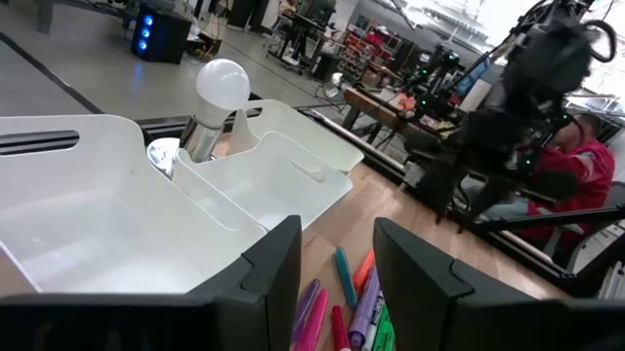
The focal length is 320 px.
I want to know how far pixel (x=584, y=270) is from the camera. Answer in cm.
66.1
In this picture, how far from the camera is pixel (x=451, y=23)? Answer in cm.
393.6
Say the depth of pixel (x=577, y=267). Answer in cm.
67.8
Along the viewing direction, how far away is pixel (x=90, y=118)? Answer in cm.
27.3
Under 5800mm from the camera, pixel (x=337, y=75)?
Yep.
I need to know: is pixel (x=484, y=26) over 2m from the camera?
Yep.
